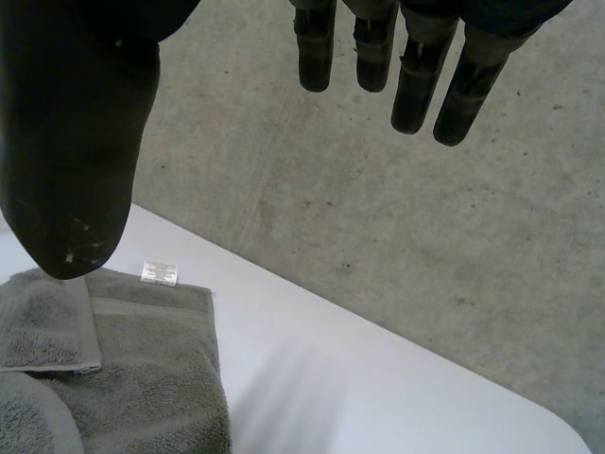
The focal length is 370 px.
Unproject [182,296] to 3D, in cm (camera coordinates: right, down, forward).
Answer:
(-15.5, 9.7, 49.5)

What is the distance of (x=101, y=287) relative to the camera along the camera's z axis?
1.479 feet

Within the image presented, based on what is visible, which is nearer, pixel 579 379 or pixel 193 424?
pixel 193 424

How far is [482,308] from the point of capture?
24.60 inches

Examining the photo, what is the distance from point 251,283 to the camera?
647mm

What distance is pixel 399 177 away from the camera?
0.630 meters

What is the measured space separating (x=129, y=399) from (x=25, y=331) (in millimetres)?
122

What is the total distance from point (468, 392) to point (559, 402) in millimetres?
173

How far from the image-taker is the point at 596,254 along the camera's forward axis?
0.563 metres

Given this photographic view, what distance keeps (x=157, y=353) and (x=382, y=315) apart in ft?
1.382

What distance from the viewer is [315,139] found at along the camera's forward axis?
659 millimetres

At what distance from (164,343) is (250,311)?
17.9 centimetres

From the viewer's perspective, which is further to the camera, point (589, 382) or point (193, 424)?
point (589, 382)

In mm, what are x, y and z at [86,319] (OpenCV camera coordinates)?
(-219, 98, 381)

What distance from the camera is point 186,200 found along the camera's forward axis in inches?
29.52

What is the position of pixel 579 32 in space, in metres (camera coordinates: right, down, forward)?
(0.398, -0.271, 0.524)

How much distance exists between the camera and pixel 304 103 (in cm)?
65.4

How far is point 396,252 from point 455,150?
0.193 meters

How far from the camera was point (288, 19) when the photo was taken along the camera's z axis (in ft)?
2.094
